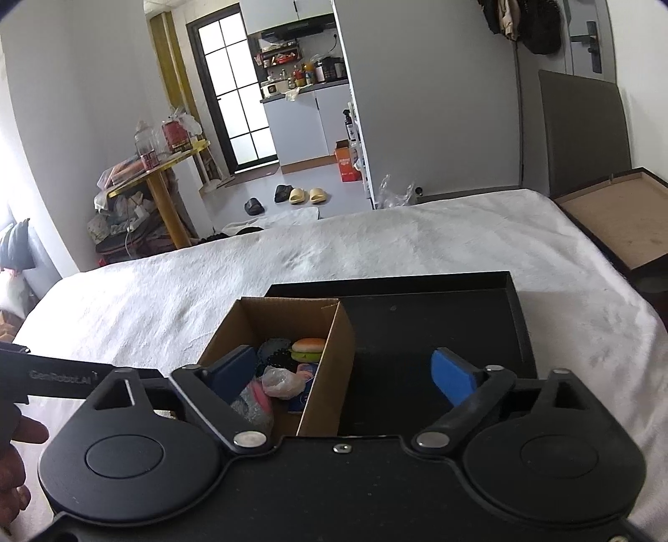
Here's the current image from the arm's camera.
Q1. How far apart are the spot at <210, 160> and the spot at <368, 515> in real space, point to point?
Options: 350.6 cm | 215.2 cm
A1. 350.6 cm

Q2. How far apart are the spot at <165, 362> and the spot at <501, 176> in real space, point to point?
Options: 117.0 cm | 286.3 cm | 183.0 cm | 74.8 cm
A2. 183.0 cm

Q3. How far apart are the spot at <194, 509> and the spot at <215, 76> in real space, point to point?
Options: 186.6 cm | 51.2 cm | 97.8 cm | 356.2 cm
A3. 356.2 cm

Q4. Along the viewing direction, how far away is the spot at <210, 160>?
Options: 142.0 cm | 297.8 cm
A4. 297.8 cm

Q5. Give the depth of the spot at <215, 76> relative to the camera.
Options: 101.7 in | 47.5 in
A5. 101.7 in

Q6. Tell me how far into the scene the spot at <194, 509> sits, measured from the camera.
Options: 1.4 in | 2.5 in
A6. 1.4 in

